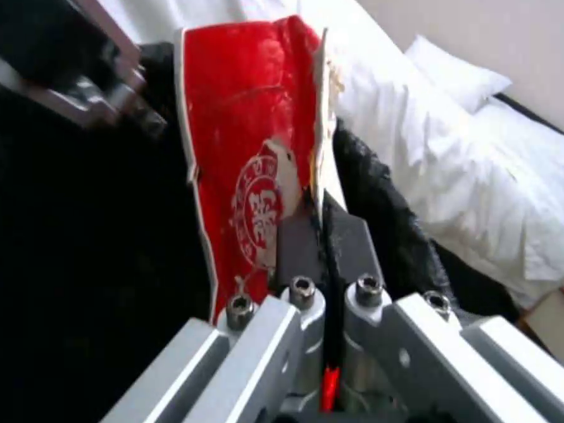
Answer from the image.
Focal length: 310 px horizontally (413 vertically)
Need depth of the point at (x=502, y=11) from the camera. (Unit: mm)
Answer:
1645 mm
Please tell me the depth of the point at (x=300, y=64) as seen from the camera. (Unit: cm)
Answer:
15.1 cm
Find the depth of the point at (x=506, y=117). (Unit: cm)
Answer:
157.4 cm
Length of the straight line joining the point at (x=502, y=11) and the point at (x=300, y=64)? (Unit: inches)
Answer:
80.9 in
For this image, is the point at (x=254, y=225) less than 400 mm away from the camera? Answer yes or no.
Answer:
yes
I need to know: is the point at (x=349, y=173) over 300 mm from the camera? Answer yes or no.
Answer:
no
